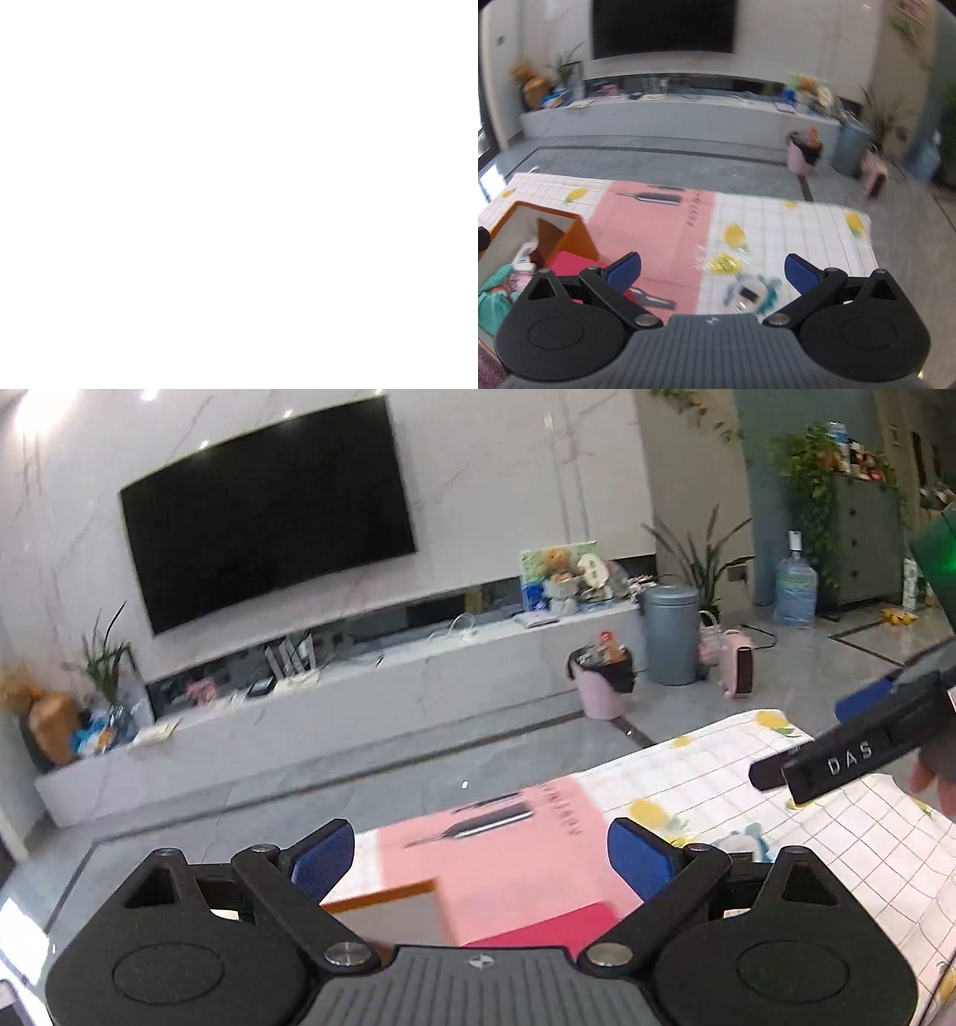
sensor-to-pixel [655, 223] distance: 47.6cm
sensor-to-pixel [903, 236] distance: 100.6cm
sensor-to-orange box located at [576, 236] distance: 32.4cm
sensor-to-pink sheet located at [657, 227] distance: 47.1cm
sensor-to-lemon-print cloth located at [806, 227] distance: 49.5cm
sensor-to-pixel [875, 71] distance: 125.5cm
estimated 3D distance, pixel [903, 234] to pixel [811, 234]: 111.6cm
dist the lemon-print cloth located at [806, 227] to the pink sheet located at [657, 227]: 34.2cm
